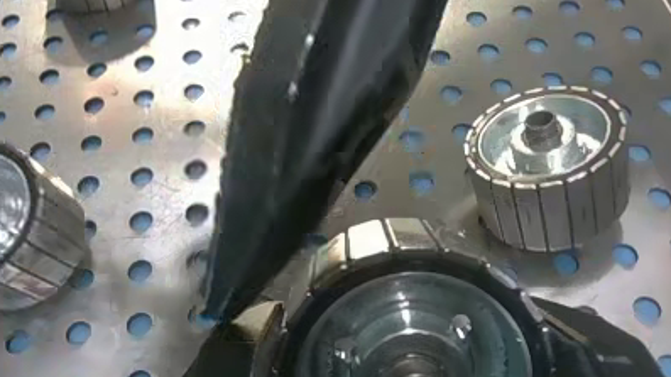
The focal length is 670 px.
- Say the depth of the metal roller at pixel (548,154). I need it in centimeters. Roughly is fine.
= 14
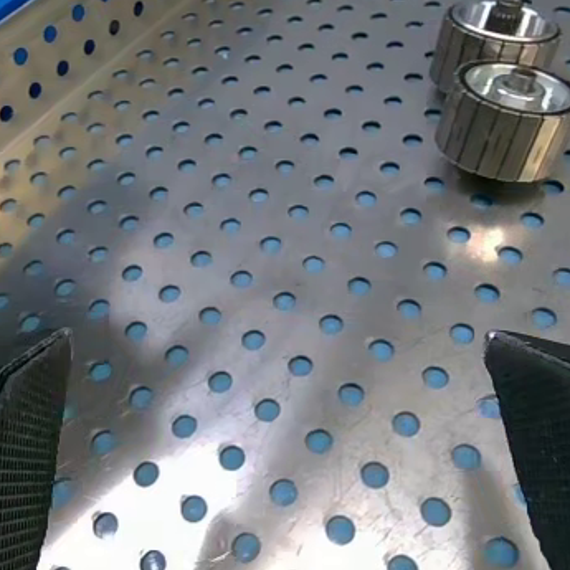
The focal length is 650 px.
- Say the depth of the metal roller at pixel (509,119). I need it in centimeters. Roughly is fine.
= 17
